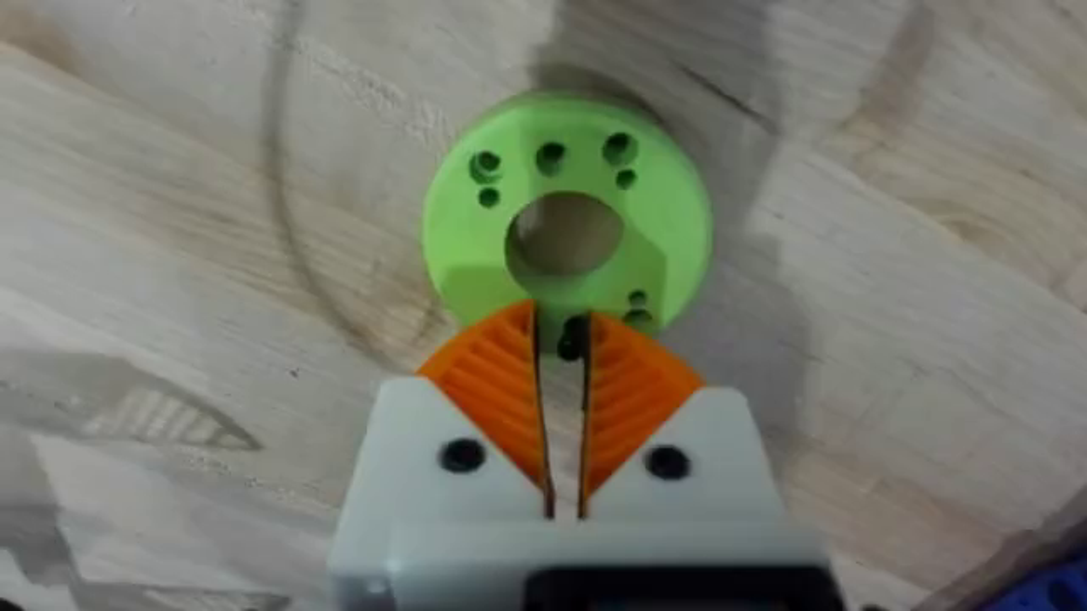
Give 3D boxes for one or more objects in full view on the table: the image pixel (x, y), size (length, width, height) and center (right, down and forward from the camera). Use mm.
green plastic ring: [527, 148]; [84, 73, 22]; [8, -28, 192] mm

